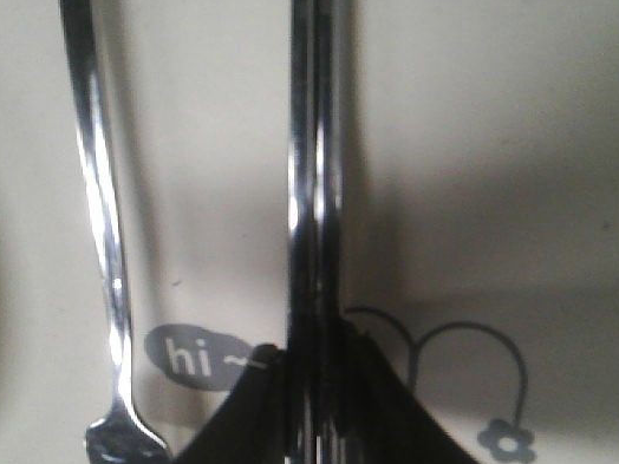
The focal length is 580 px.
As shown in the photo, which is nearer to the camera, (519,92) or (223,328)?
(519,92)

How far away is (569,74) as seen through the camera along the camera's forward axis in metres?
0.10

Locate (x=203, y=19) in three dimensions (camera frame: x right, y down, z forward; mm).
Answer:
(-21, -42, 115)

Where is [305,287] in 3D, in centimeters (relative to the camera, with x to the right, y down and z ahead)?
(-0.1, 1.2, 12.4)

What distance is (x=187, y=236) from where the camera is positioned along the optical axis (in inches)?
5.25

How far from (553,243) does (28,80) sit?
116 mm

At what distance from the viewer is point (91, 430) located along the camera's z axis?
5.61 inches

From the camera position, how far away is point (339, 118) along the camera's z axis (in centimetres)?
11.4

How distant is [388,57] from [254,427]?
0.225 ft

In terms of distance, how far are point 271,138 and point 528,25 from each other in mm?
52

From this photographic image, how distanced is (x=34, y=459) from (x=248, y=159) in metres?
0.12

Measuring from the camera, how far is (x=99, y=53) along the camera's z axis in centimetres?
12.3

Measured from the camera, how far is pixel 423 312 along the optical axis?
4.83 inches

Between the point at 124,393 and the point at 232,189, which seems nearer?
the point at 232,189

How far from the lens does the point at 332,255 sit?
122 mm

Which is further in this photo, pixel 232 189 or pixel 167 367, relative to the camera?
pixel 167 367

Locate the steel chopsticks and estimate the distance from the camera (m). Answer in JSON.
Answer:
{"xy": [313, 136], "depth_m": 0.116}

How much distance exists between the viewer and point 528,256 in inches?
4.43
